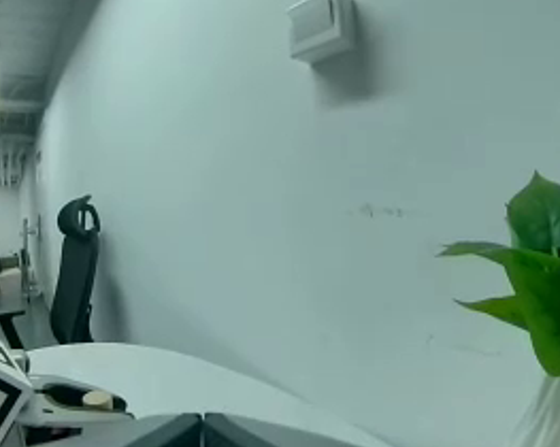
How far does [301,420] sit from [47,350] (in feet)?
2.020

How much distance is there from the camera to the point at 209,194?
684 millimetres

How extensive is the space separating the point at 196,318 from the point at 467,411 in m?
0.589

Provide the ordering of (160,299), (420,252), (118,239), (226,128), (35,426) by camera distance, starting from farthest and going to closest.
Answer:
1. (118,239)
2. (160,299)
3. (226,128)
4. (420,252)
5. (35,426)

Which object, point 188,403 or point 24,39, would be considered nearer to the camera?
point 188,403

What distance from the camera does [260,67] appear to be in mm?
563

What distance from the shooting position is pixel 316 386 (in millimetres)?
487

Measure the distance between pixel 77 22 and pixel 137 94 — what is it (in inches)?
52.83

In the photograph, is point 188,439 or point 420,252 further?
point 420,252

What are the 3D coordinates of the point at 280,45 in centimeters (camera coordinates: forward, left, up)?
(53.0, -0.8, 30.3)

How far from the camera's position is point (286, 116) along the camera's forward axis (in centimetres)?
52.7

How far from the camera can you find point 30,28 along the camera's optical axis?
183.1cm

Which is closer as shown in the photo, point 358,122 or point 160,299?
point 358,122

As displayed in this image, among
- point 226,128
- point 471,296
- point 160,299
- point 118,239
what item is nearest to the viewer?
point 471,296

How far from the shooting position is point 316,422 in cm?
44.1

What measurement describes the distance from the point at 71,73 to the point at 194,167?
66.50 inches

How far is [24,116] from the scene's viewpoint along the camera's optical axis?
2.793 m

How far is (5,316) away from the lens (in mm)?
1053

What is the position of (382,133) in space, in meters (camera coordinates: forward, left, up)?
(0.416, -0.132, 0.116)

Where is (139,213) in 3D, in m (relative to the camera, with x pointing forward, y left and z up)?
(0.961, 0.442, 0.038)

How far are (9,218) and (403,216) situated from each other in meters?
4.190

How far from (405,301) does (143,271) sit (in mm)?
820

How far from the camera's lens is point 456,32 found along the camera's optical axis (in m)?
0.342
